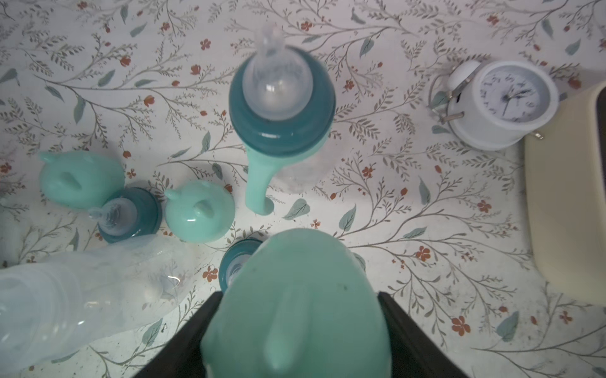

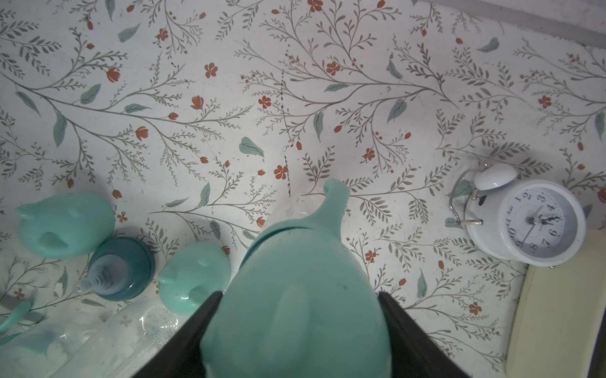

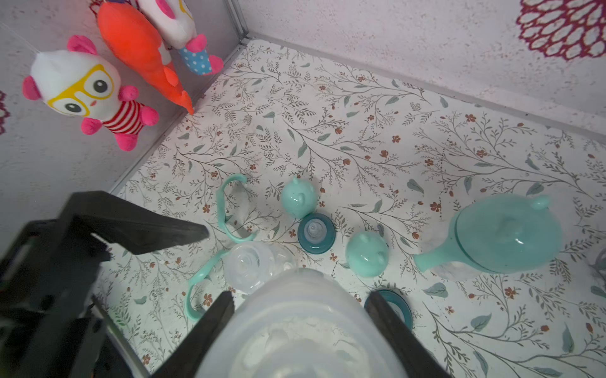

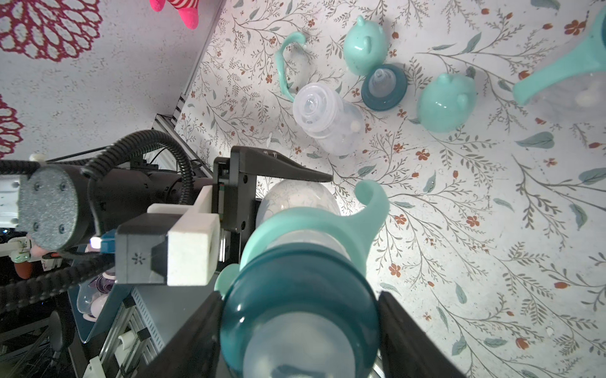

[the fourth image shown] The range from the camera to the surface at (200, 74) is 0.558 m.
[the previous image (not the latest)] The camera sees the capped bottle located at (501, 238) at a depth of 0.187 m.
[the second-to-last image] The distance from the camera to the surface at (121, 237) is 0.152 m.
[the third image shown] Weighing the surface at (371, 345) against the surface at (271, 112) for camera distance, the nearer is the surface at (371, 345).
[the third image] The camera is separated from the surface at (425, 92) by 0.465 m.
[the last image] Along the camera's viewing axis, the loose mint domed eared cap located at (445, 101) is 0.263 m out.
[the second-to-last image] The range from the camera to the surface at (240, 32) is 0.690 m.
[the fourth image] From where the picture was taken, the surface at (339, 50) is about 0.381 m away.
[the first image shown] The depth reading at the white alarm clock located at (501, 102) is 0.233 m.
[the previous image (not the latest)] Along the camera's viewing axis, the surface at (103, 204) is 0.142 m out.
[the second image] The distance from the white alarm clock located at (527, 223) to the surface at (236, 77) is 0.354 m.
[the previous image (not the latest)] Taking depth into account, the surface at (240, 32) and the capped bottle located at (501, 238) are 0.807 m apart.
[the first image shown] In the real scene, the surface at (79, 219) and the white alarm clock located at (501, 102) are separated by 0.516 m, point to point.
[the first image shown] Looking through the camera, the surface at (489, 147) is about 0.248 m away.
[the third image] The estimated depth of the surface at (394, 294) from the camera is 0.316 m.
